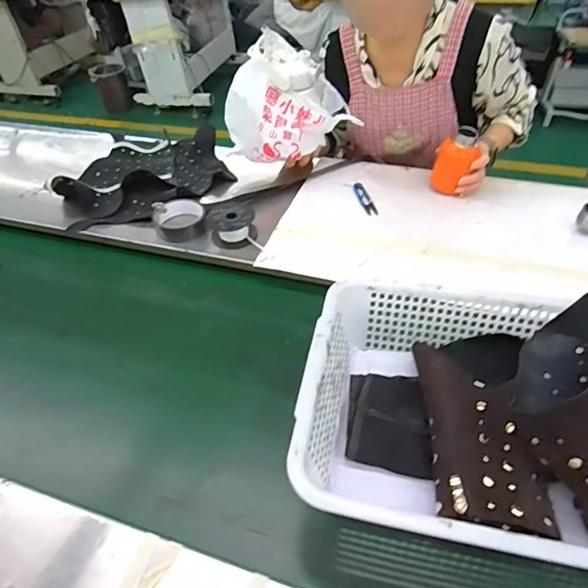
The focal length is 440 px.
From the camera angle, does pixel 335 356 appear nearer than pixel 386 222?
Yes

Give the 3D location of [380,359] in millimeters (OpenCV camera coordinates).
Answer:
(120, 91, 617)

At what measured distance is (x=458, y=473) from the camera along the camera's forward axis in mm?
443

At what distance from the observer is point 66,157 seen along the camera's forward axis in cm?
105.8

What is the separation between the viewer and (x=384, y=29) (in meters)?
0.823

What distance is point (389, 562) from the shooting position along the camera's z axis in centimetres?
50.3

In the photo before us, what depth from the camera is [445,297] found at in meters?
0.568

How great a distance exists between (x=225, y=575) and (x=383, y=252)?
52.0 cm

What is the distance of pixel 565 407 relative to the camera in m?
0.419

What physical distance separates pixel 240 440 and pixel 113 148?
2.540 feet

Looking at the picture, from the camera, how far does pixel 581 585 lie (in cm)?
44.7

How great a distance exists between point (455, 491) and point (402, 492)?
66 mm

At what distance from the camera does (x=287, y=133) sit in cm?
82.3

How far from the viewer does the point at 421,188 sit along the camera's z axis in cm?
88.2

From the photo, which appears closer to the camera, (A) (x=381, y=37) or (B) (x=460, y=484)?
(B) (x=460, y=484)

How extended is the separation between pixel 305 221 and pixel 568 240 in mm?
450

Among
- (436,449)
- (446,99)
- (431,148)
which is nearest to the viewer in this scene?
(436,449)

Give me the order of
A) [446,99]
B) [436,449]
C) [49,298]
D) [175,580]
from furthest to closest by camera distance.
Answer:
[446,99] > [49,298] > [436,449] > [175,580]

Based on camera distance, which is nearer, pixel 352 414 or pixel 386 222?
pixel 352 414

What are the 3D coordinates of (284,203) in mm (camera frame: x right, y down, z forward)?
(-18, -177, 868)

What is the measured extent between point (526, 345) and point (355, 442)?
24.3 centimetres

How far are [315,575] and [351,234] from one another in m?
0.516

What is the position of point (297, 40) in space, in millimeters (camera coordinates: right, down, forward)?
(23, -1484, 2591)
